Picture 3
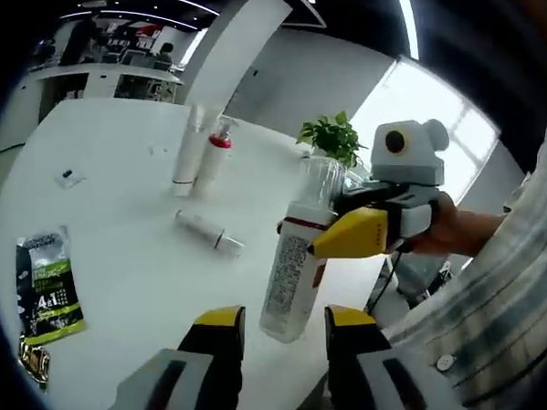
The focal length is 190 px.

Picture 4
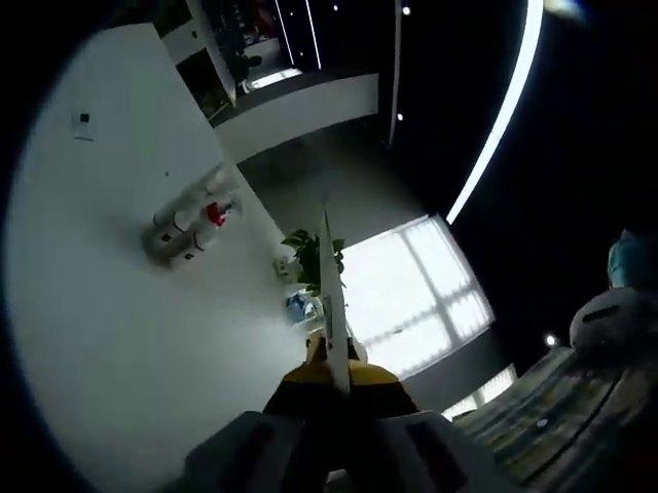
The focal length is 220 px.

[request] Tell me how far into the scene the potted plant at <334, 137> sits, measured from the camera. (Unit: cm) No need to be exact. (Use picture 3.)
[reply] 95
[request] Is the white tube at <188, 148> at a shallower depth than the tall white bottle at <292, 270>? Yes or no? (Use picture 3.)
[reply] No
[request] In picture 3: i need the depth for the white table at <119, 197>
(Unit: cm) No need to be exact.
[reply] 26
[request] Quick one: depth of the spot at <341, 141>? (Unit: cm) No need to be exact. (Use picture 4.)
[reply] 321
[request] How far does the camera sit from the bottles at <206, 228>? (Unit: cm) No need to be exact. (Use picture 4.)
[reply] 30
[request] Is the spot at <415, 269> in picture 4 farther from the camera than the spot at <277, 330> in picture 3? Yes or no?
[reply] Yes
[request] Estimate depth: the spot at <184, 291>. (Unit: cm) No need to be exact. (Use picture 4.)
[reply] 32
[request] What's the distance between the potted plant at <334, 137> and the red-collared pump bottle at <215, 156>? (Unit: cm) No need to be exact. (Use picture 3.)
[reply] 81
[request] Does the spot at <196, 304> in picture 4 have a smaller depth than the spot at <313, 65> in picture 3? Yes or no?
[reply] Yes
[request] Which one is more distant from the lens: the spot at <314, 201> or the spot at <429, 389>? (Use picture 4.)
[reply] spot at <314, 201>
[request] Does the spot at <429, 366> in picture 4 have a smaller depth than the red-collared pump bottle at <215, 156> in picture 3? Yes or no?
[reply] No
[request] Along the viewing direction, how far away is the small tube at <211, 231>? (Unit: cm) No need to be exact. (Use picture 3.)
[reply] 29
